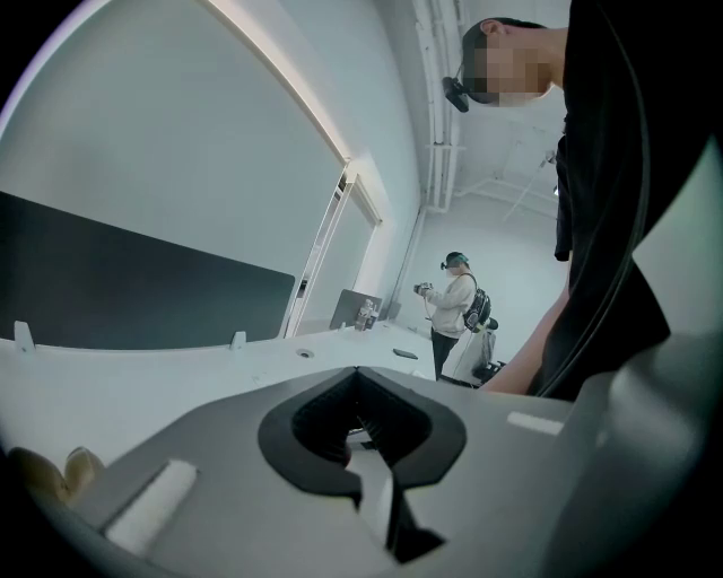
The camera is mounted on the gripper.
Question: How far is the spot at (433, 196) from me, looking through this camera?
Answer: Approximately 2575 millimeters

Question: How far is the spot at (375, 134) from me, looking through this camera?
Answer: Approximately 876 millimeters

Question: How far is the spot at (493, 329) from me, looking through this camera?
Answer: Approximately 2374 millimeters

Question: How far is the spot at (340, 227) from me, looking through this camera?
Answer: Approximately 1128 millimeters

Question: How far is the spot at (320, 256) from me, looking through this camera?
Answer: Approximately 1034 millimeters

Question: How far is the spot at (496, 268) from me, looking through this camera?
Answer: Approximately 2458 millimeters

